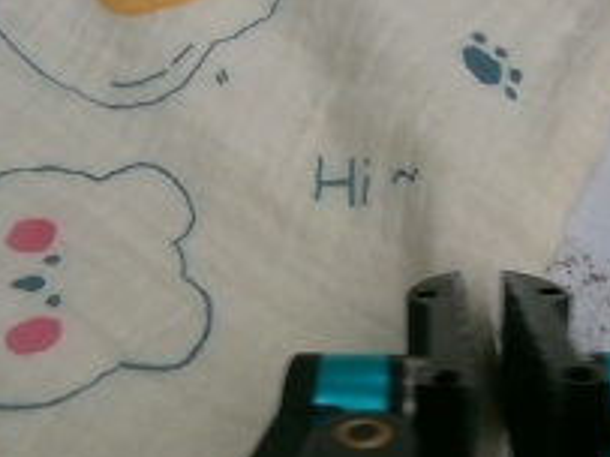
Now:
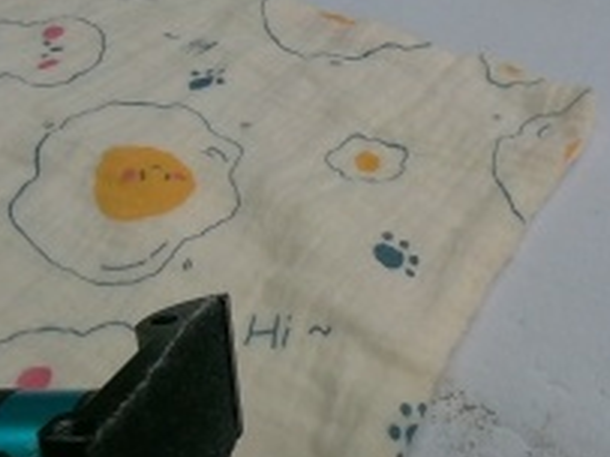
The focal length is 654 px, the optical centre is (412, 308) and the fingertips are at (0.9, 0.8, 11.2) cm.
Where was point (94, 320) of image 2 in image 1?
[112, 159]
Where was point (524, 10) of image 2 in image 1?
out of view
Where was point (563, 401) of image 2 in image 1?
out of view
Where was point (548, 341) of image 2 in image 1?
out of view
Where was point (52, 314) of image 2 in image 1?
[53, 147]
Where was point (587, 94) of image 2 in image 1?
out of view
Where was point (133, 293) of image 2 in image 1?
[157, 118]
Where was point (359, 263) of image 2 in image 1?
[443, 74]
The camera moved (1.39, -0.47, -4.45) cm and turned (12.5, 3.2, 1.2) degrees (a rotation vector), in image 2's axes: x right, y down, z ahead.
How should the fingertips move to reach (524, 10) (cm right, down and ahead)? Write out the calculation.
In image 1: out of view, so can't triangulate
Depth ≈ 30.9 cm
Right of the camera = (x - centre x) × depth / focal length = (524 - 412) × 30.9 / 654 = 5.3 cm
Down from the camera = (y - centre y) × depth / focal length = (10 - 308) × 30.9 / 654 = -14.1 cm
From the fingertips = (right, down, depth) - fingertips = (5.3, -14.1, 30.9) - (0.9, 0.8, 11.2) = (4.4, -14.9, 19.7) cm
Between the fingers? no
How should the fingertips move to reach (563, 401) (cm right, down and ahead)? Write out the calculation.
In image 1: out of view, so can't triangulate
Depth ≈ 17.1 cm
Right of the camera = (x - centre x) × depth / focal length = (563 - 412) × 17.1 / 654 = 3.9 cm
Down from the camera = (y - centre y) × depth / focal length = (401 - 308) × 17.1 / 654 = 2.4 cm
From the fingertips = (right, down, depth) - fingertips = (3.9, 2.4, 17.1) - (0.9, 0.8, 11.2) = (3.0, 1.6, 5.9) cm
Between the fingers? no
